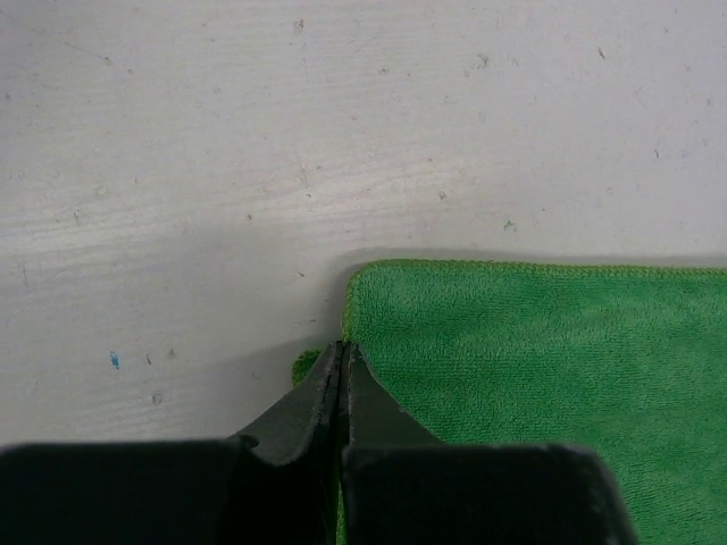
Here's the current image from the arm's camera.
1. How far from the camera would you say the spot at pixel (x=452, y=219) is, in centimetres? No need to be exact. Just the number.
18
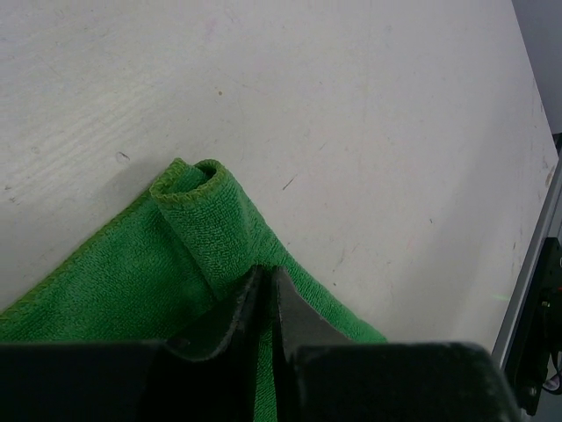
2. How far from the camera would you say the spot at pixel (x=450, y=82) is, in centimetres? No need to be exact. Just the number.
30
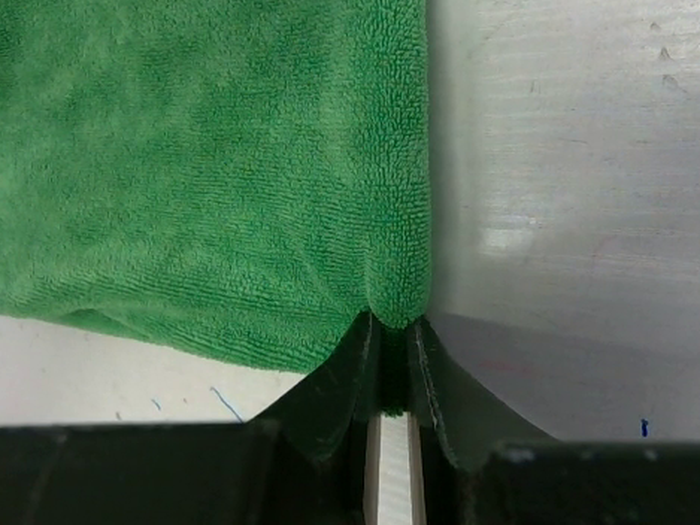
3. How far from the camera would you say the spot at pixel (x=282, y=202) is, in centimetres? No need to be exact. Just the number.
16
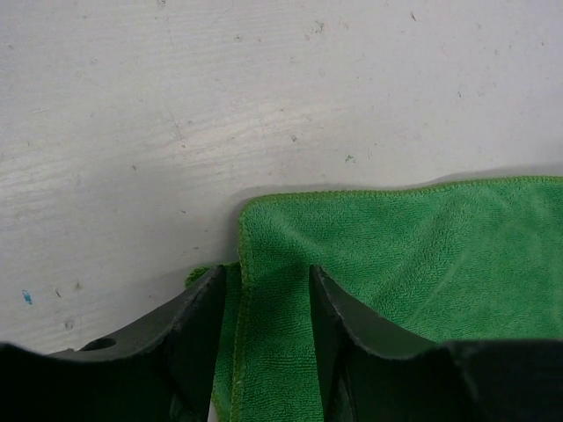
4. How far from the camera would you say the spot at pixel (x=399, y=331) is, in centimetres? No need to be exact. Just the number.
8
